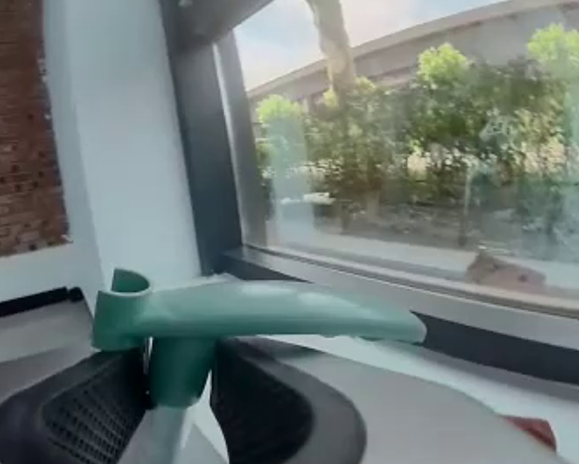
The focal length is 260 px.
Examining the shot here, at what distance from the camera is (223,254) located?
665mm

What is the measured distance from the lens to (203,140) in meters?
0.589

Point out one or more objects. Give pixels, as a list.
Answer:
- handle (259, 314)

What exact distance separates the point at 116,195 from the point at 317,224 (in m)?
0.447

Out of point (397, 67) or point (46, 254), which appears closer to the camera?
point (397, 67)

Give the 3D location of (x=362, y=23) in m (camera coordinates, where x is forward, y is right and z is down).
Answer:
(0.395, 0.153, -0.340)

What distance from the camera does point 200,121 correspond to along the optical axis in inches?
22.59

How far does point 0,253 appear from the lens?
86.7 cm

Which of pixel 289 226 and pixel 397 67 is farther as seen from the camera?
pixel 289 226

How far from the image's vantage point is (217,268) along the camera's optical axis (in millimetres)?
673

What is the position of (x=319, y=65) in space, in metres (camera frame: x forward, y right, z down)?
(0.473, 0.076, -0.312)

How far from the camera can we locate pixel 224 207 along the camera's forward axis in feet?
2.177

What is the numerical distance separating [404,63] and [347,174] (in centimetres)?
21.5

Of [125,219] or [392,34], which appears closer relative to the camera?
[392,34]

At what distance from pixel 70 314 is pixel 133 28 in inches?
56.27

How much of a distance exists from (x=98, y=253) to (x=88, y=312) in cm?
101.5

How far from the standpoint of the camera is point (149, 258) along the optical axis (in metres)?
0.560

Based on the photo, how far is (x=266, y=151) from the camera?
62.5 centimetres
